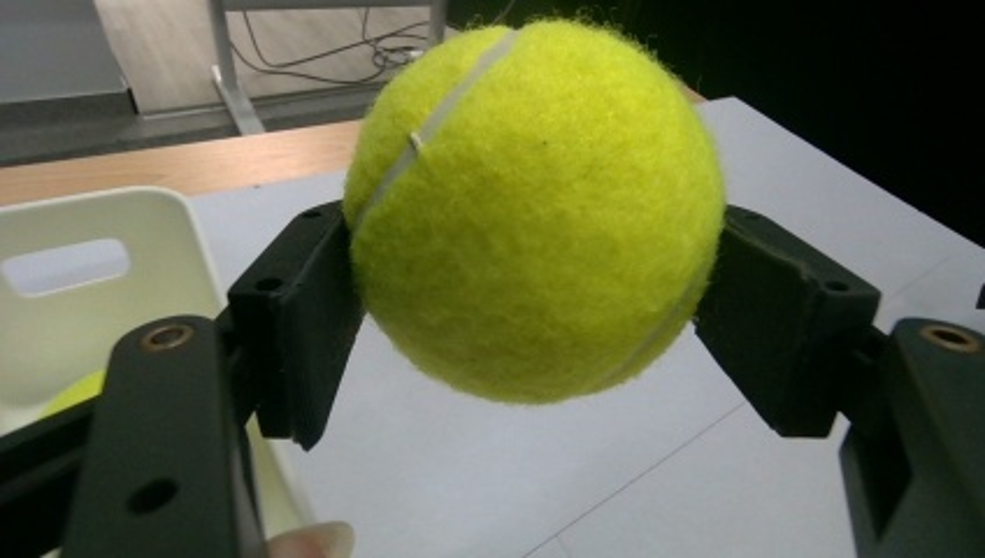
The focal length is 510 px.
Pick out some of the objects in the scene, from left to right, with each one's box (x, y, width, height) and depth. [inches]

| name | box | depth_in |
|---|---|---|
| white plastic basket | [0, 186, 311, 349] | 11.2 |
| black cable | [230, 9, 197, 75] | 86.9 |

